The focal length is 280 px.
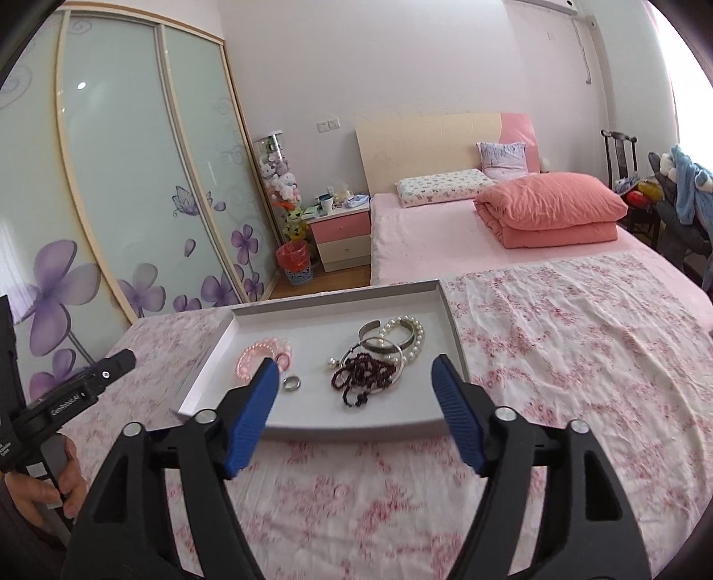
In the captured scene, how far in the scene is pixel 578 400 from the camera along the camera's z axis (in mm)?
183

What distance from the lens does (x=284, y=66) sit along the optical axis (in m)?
1.609

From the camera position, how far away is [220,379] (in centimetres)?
32.6

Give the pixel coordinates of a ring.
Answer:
[292,383]

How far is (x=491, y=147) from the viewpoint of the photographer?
169.0cm

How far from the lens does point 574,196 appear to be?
0.844 metres

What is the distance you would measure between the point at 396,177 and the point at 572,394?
204.5 cm

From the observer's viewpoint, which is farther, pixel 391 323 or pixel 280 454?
pixel 391 323

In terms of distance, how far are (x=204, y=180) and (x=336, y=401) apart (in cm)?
165.2

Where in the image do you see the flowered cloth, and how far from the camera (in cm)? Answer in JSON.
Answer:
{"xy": [557, 339], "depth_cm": 25.3}

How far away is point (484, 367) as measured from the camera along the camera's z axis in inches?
10.16

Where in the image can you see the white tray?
(448,323)

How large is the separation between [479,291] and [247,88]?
7.865 feet

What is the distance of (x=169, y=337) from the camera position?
451mm

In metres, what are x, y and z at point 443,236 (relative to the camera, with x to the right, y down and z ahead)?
(0.415, -0.252, 1.251)

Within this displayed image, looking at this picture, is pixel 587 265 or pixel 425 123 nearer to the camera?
pixel 587 265

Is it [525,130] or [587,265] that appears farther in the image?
[525,130]

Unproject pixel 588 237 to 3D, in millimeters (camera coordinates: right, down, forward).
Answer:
(1017, -230, 869)

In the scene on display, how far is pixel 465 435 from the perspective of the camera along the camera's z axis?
0.241ft

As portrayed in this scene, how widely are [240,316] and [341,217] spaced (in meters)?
1.597
